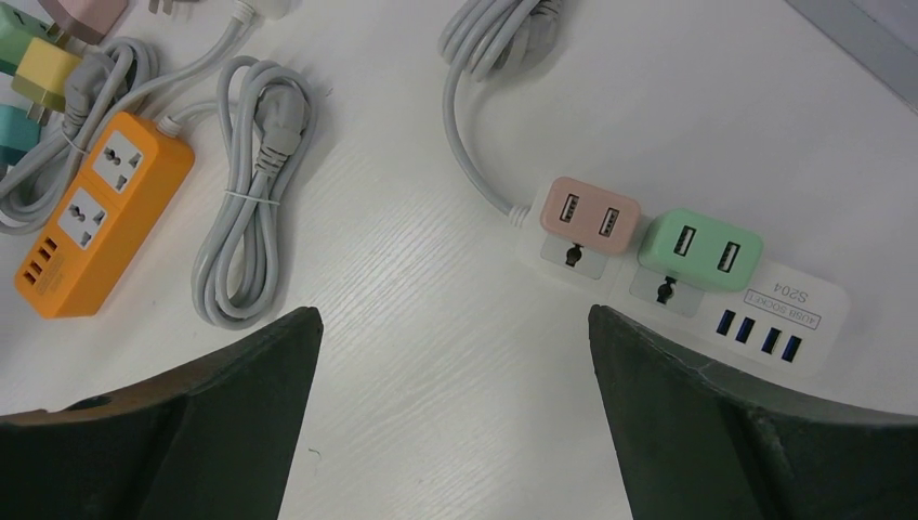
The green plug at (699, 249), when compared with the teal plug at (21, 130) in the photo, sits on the right.
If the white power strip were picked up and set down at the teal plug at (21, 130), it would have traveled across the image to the left.
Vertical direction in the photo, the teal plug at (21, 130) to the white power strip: down.
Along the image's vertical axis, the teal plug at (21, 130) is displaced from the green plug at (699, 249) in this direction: up.
